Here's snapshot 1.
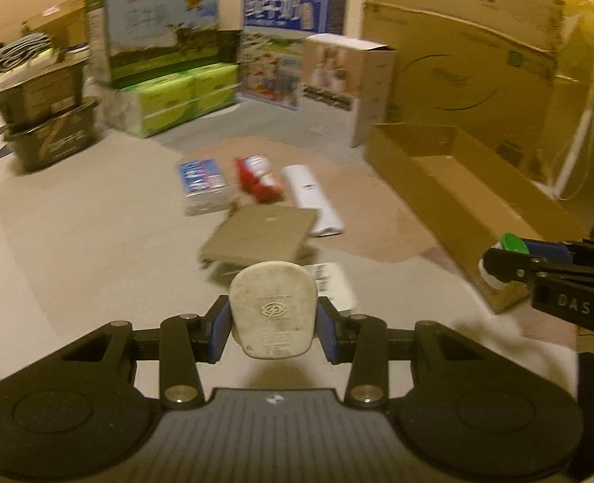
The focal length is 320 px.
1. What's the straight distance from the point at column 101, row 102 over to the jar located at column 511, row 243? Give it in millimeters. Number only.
714
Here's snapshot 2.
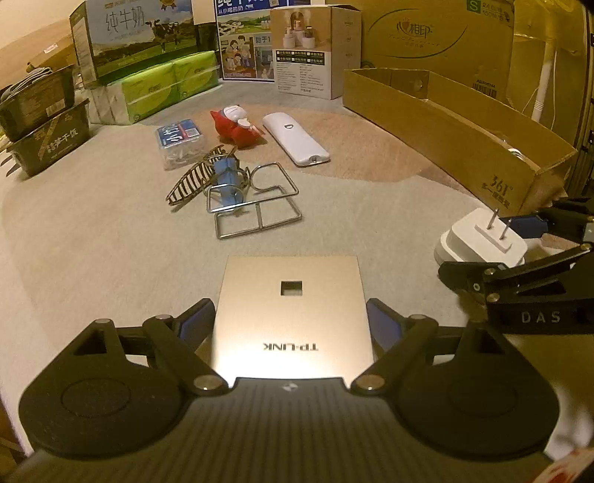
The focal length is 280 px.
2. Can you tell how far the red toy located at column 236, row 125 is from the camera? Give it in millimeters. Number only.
302
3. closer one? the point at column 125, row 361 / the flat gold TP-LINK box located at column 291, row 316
point at column 125, row 361
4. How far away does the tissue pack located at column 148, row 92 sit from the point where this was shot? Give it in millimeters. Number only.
435
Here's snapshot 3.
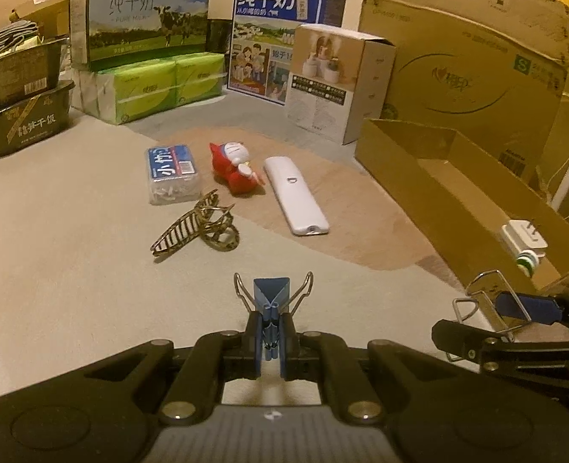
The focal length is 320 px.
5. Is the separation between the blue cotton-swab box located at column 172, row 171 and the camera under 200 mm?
nope
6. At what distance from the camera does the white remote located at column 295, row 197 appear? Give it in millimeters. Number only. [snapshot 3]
336
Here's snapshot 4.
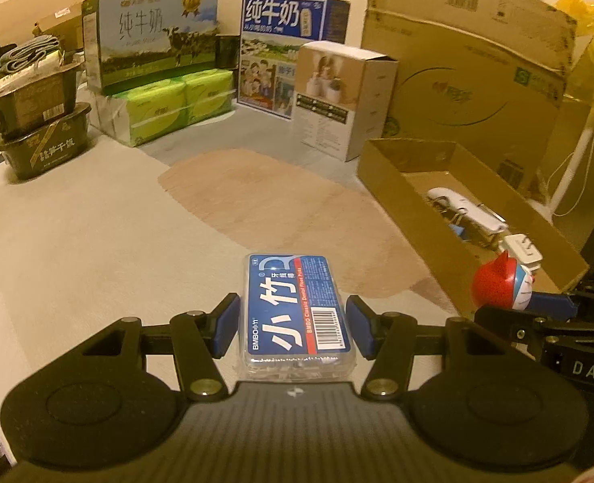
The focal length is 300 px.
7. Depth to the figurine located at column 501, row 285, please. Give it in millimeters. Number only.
151
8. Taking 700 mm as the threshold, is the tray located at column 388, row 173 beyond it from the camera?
nope
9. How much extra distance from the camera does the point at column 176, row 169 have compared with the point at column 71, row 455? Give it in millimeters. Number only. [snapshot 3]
276
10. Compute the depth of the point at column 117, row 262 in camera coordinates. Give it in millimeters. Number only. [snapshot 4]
282
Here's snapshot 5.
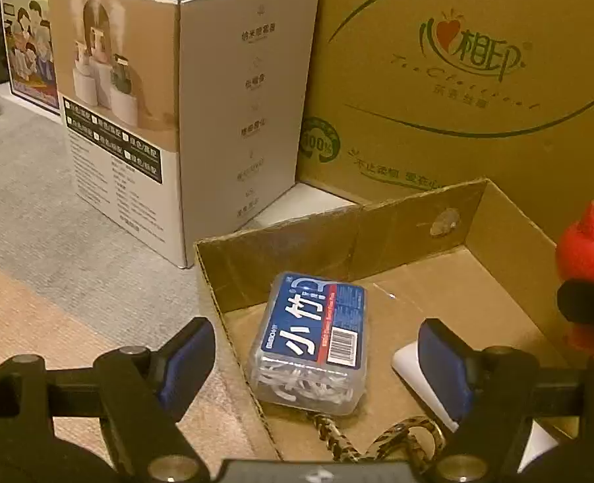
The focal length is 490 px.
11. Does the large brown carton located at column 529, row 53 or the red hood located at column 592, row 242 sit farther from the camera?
large brown carton
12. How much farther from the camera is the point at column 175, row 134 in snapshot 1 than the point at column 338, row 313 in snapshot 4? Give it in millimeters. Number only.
394
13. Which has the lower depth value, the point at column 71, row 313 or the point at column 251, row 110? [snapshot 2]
point at column 71, row 313
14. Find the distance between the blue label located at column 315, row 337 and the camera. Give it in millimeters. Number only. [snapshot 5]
238
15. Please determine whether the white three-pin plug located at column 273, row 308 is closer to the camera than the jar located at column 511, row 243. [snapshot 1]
yep
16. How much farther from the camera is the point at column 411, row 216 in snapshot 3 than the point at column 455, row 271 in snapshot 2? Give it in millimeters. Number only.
202
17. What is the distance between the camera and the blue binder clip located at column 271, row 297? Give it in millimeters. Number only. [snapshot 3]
150
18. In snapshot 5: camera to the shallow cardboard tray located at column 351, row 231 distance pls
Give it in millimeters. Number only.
296
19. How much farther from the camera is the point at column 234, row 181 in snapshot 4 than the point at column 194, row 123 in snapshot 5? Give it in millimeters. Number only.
153
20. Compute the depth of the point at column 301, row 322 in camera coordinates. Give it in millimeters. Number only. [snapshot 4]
135
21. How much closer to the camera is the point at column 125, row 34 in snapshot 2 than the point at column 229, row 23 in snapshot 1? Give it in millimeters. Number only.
874
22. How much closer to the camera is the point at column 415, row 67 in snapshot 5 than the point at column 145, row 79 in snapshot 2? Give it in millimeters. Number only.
109
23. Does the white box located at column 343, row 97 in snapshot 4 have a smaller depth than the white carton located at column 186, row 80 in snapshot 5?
nope
